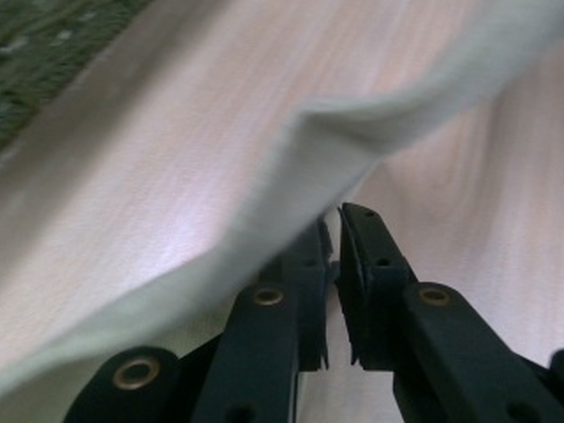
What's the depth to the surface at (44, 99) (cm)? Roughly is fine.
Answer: It's roughly 12 centimetres from the lens.
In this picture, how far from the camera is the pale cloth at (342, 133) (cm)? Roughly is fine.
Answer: 12 centimetres.
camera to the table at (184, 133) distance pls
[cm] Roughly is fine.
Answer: Its depth is about 13 centimetres.
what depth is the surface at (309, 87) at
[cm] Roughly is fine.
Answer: That's 14 centimetres.
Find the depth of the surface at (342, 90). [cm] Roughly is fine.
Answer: The surface at (342, 90) sits about 15 centimetres away.
